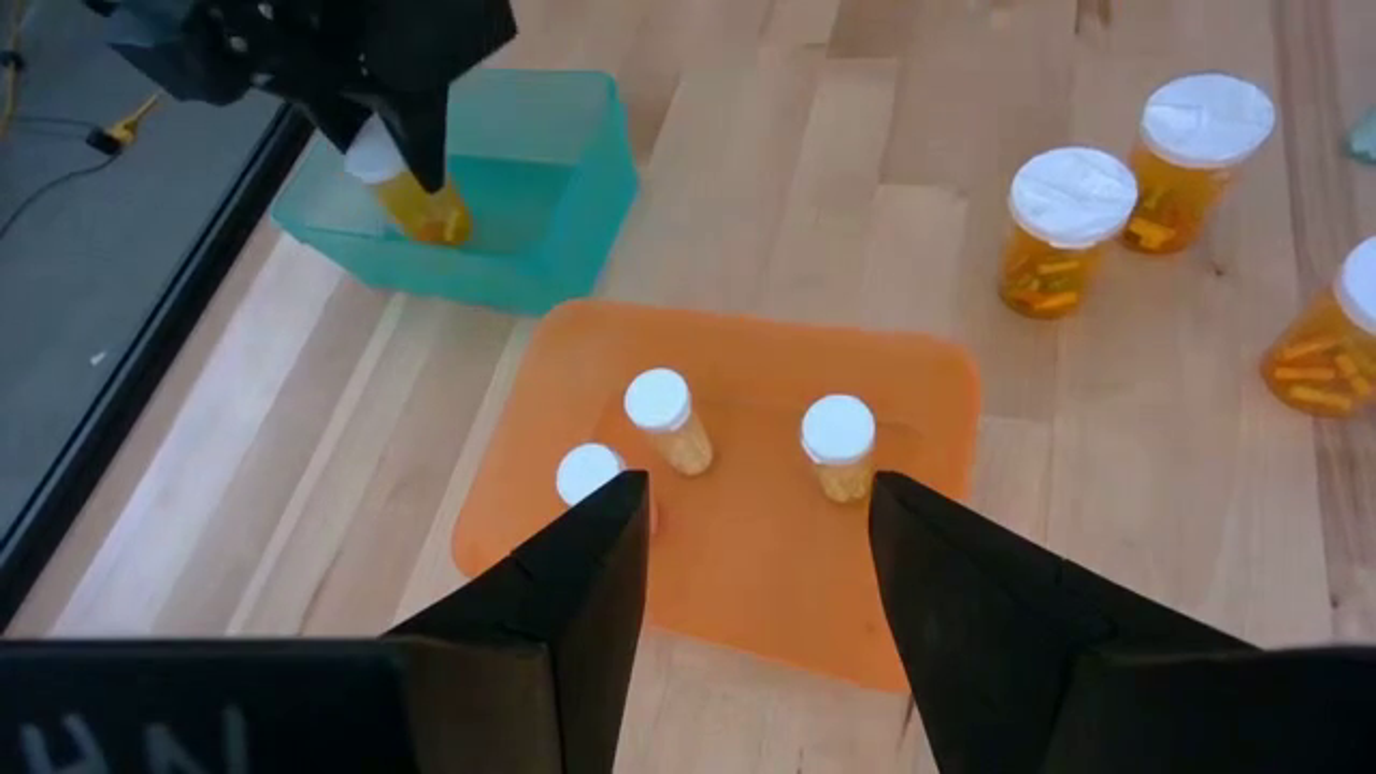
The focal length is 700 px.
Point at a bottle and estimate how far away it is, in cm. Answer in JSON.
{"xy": [1071, 194], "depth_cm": 27.7}
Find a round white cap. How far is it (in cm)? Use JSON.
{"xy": [839, 420], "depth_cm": 25.9}
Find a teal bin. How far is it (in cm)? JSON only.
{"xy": [538, 147], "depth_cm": 44.4}
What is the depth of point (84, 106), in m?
2.318
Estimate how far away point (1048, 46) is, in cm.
40.6
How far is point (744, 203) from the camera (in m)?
0.405
